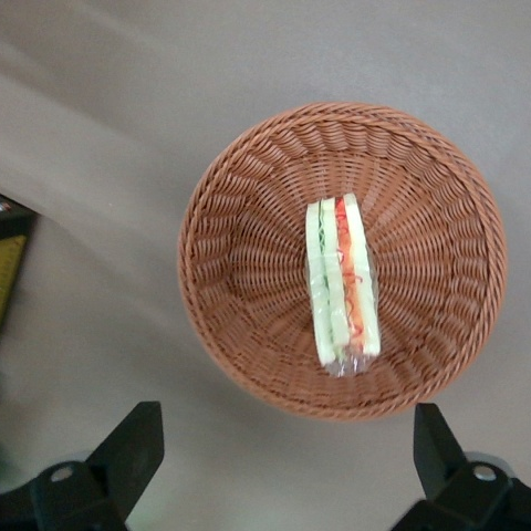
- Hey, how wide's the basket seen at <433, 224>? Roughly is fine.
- Approximately 11 inches
